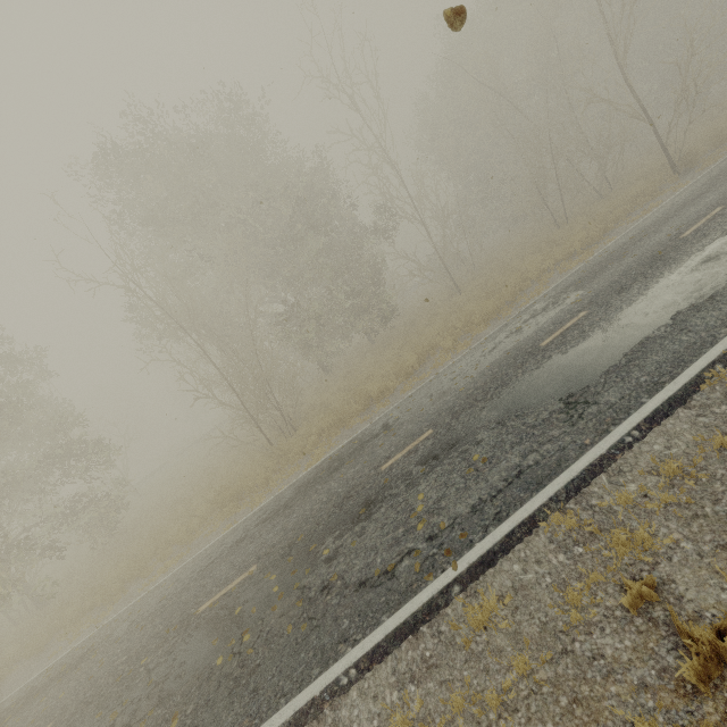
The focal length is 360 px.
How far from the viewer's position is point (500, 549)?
4.86m

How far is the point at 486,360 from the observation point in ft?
34.1

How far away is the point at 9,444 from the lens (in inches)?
699

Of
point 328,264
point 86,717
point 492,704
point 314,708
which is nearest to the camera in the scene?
point 492,704

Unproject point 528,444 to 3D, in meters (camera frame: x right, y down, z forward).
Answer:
(2.81, 1.38, 6.17)

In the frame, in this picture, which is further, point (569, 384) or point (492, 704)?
point (569, 384)

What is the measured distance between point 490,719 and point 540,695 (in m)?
0.53

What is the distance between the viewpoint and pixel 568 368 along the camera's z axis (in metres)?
7.42

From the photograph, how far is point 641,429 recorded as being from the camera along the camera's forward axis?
517 cm

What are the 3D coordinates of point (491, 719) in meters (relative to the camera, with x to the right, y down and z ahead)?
(1.20, 3.35, 3.42)

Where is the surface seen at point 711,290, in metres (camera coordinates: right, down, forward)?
(6.57, -1.38, 6.86)

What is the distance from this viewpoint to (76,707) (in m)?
7.45

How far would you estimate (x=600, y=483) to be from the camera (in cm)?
488

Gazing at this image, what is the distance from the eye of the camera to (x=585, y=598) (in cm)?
383

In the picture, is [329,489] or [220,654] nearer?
[220,654]

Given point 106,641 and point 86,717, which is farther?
point 106,641

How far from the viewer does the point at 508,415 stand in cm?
726

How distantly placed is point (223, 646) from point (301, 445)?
8.49 m

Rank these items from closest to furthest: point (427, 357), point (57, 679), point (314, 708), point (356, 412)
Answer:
1. point (314, 708)
2. point (57, 679)
3. point (356, 412)
4. point (427, 357)

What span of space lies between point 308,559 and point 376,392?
7883 millimetres

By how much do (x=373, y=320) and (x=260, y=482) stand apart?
12790 millimetres

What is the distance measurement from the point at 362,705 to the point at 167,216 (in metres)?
18.6
